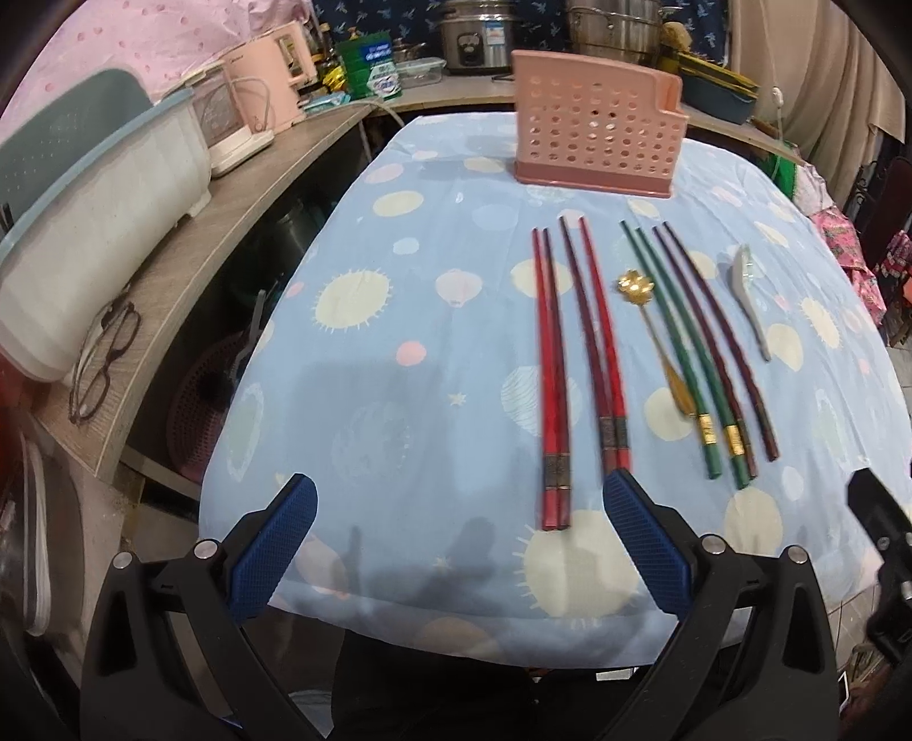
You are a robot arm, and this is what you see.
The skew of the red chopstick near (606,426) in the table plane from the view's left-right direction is 87°.
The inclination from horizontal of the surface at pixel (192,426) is 77°.
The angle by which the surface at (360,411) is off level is 0°.
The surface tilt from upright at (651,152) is 2°.
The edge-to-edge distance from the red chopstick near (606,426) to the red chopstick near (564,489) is 1.6 centimetres.
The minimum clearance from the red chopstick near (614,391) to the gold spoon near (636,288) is 1.2 centimetres.
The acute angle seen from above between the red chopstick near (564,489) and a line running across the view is 87°.
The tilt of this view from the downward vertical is 33°.
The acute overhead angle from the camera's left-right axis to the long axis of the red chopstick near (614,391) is 84°.
